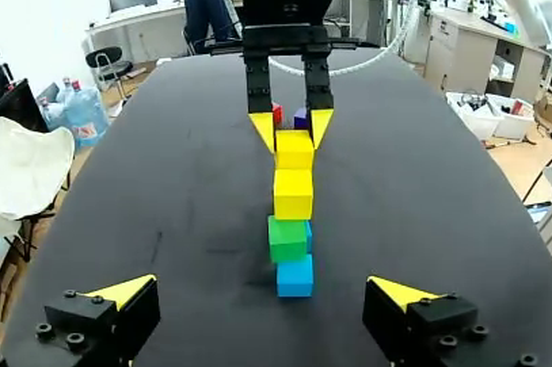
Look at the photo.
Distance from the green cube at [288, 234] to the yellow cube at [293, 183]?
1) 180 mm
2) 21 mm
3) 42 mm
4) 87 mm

3) 42 mm

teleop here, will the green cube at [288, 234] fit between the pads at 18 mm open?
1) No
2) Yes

1) No

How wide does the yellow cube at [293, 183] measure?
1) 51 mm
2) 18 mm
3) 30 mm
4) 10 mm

3) 30 mm

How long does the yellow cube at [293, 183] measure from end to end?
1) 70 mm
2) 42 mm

2) 42 mm

